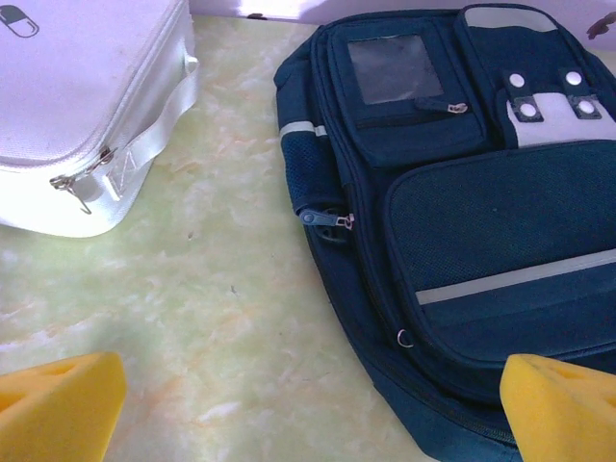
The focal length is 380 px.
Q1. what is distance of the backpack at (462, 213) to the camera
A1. The depth is 0.288 m.

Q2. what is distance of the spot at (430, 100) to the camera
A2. The depth is 0.345 m.

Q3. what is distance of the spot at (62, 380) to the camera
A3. The depth is 0.074 m.

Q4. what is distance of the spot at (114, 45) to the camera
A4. The depth is 0.283 m.

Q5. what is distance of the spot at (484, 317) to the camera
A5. The depth is 0.258 m.

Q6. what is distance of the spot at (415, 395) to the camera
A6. The depth is 0.259 m.

